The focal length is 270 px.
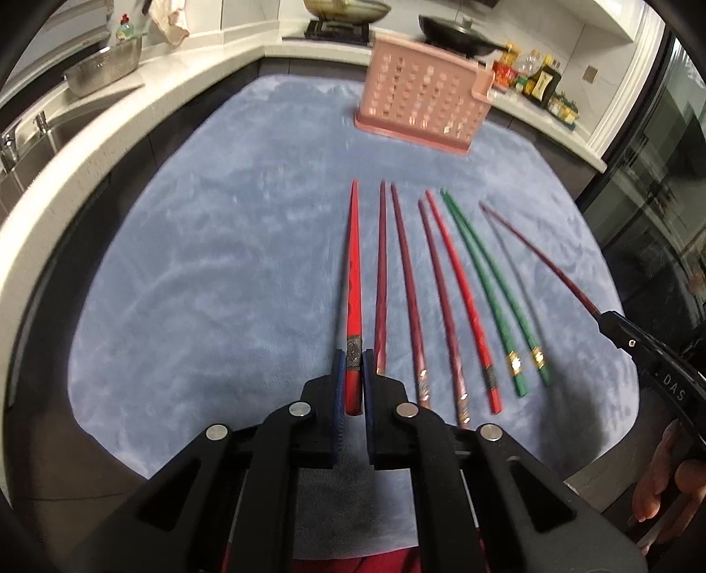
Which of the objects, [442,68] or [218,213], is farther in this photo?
[442,68]

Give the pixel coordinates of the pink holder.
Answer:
[419, 104]

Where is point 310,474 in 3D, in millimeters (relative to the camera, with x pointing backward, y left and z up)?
(-138, 27, -118)

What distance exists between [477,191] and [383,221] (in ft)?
0.534

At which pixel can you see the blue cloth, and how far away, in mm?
(199, 265), 196 mm

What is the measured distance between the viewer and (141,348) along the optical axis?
0.502 feet

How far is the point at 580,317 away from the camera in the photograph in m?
0.244

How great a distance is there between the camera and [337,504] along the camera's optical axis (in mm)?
130

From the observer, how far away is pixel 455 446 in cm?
6.0

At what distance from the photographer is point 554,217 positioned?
1.125ft

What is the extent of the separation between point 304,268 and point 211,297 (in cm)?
7.7

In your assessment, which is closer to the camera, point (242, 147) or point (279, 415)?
point (279, 415)

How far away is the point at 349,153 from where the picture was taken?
30.6 centimetres

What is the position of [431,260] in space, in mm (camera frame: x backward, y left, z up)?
(-239, -70, 23)

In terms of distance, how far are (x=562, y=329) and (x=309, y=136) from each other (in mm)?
385

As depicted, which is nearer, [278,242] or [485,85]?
[278,242]

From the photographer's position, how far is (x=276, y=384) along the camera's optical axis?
16.4 cm

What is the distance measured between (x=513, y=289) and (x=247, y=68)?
745mm

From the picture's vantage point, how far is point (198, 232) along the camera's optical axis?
0.211m
